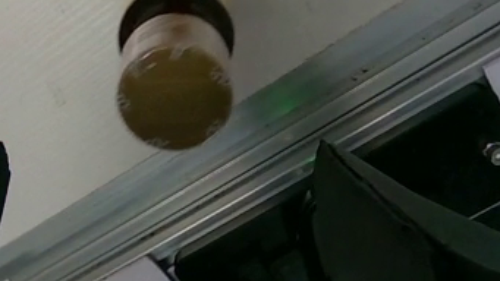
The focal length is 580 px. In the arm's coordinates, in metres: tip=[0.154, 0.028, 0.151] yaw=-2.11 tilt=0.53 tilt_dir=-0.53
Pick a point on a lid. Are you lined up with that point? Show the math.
Lid: pixel (176, 92)
Spot straight below the gripper: (174, 23)
Gap right in the picture ~ 0.004 m
Gap up in the picture ~ 0.020 m (measured parallel to the ground, though from here the point appears below the landing spot)
Picture right, in the arm's axes = (cos(yaw), sin(yaw)) = (cos(-2.11), sin(-2.11)) = (-0.513, -0.858)
Picture up, in the arm's axes = (-sin(yaw), cos(yaw)) = (0.858, -0.513)
Move = gap right * picture right + gap up * picture up = 0.004 * (-0.513, -0.858) + 0.020 * (0.858, -0.513) = (0.015, -0.014) m
New position = tip + move = (0.154, 0.028) + (0.015, -0.014) = (0.169, 0.014) m
Length of the move = sqrt(0.015**2 + (-0.014)**2) = 0.021 m
Lined up (within 0.02 m)? 0.021 >= 0.02, so no
